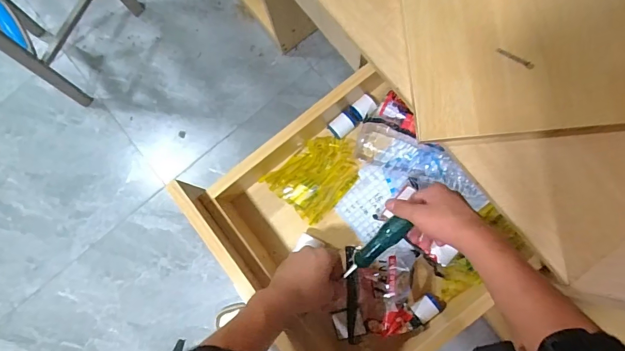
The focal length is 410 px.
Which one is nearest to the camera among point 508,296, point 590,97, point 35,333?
point 508,296

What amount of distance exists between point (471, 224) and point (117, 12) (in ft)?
4.42

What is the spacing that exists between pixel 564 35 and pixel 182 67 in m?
1.12

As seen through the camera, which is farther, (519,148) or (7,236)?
(7,236)

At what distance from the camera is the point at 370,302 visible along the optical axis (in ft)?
1.87

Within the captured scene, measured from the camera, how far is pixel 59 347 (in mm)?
1198

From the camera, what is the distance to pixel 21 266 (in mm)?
1243

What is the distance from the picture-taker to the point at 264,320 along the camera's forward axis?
0.40 m

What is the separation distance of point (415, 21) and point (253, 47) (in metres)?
0.88

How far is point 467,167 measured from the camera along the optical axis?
1.574ft

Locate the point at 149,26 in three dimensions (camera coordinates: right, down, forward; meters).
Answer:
(-0.529, -0.483, 1.333)

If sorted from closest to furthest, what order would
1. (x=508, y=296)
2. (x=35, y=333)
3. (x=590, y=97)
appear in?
(x=508, y=296), (x=590, y=97), (x=35, y=333)

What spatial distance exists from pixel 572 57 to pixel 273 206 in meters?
0.43

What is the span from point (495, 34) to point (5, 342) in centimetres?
150.1

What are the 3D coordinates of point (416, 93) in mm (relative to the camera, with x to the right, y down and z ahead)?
(121, -96, 480)

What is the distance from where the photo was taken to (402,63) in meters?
0.50

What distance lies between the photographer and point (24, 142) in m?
1.29

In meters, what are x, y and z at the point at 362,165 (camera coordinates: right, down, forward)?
(0.075, -0.014, 0.622)

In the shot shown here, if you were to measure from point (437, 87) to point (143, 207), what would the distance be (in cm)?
105.1

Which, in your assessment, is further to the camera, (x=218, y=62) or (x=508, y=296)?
(x=218, y=62)

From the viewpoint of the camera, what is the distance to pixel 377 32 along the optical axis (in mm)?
512

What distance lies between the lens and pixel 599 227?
0.46 m
